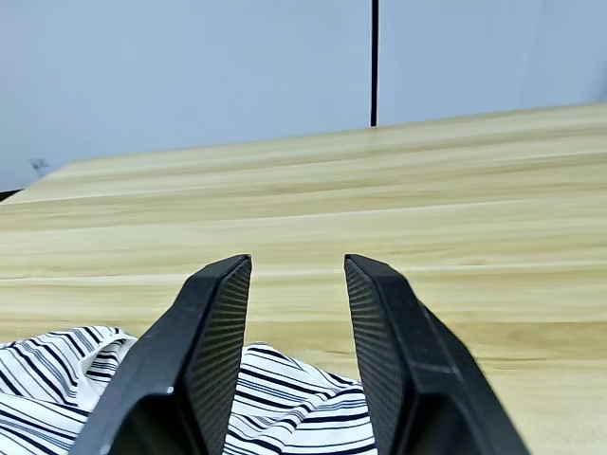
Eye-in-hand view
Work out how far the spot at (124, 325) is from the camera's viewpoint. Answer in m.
0.307 m
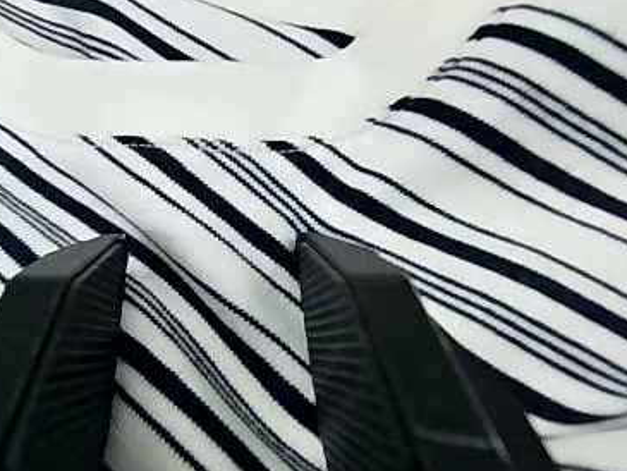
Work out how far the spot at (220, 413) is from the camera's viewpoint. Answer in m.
0.089 m
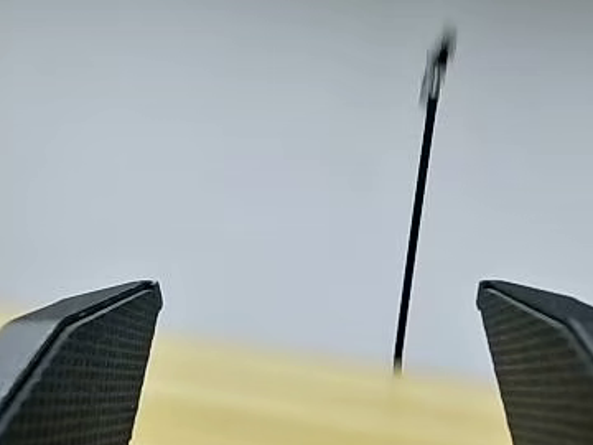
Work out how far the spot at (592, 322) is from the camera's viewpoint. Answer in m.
0.066 m
